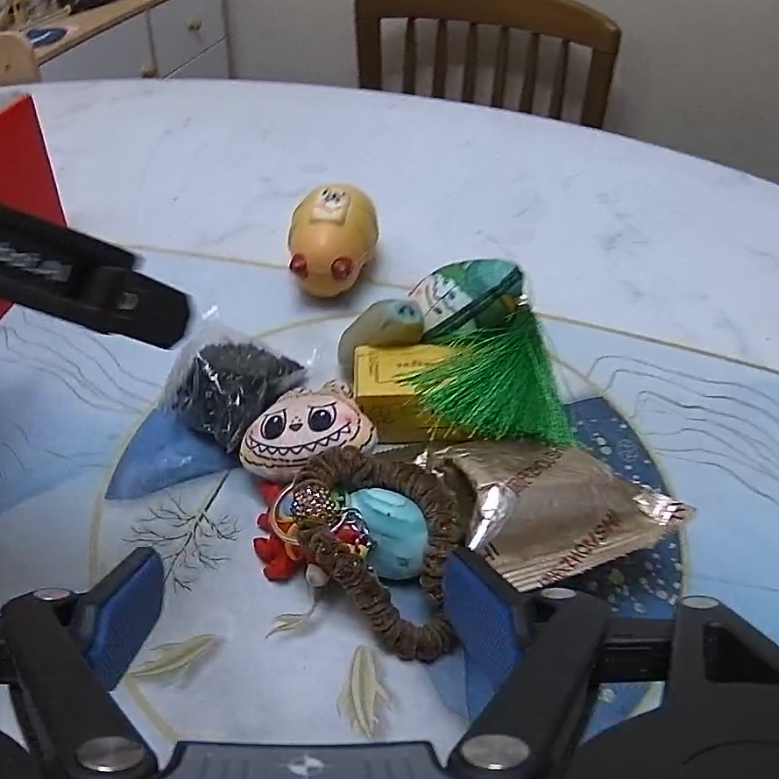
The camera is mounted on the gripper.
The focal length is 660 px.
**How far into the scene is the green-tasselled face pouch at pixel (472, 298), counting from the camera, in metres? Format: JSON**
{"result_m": 0.264}

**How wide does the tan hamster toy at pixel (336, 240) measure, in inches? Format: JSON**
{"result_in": 1.9}

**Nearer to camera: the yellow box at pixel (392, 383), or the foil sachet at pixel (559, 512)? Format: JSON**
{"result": "foil sachet"}

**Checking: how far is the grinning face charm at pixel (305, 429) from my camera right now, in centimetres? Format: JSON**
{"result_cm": 24.5}

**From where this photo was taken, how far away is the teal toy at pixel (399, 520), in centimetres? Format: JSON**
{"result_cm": 22.2}

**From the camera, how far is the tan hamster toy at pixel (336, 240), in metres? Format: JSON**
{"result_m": 0.325}

